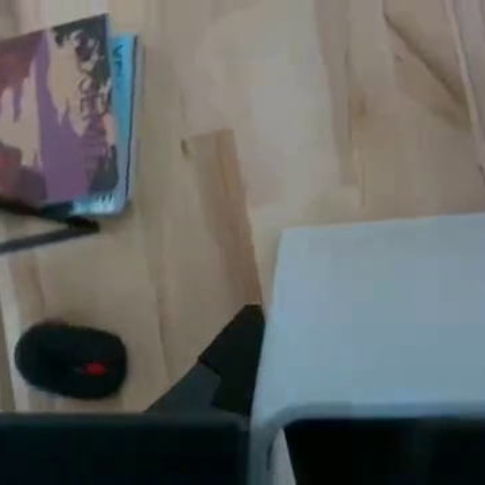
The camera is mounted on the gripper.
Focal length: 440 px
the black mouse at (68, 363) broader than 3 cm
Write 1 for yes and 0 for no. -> 1
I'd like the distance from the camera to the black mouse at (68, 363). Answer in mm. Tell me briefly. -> Seen from the camera, the black mouse at (68, 363) lies at a depth of 360 mm.
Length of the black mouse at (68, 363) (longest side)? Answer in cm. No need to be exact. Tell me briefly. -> Lengthwise, the black mouse at (68, 363) comes in at around 10 cm.
